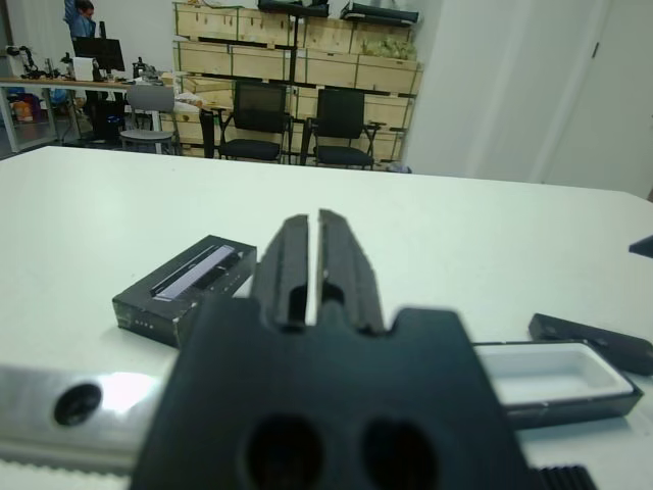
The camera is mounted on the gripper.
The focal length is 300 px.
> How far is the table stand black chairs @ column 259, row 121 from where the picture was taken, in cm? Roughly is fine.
202 cm
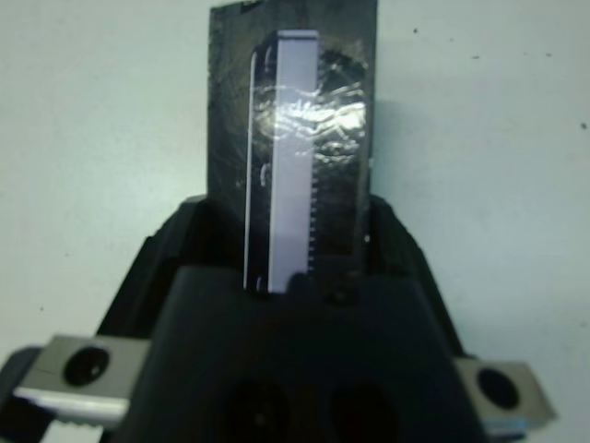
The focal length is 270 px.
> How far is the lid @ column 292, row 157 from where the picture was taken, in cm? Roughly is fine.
9 cm
